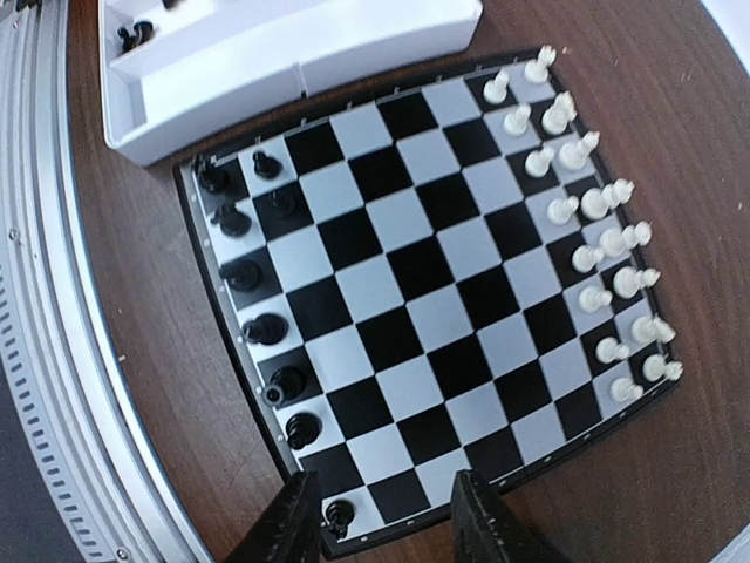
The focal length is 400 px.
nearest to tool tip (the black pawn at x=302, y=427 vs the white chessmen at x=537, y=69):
the black pawn
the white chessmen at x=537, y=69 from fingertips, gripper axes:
right: 11 centimetres; up: 13 centimetres; forward: 22 centimetres
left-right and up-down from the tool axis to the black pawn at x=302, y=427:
left: 5 centimetres; down: 8 centimetres
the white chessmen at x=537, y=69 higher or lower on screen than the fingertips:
higher
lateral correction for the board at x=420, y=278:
right
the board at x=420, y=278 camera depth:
23 centimetres
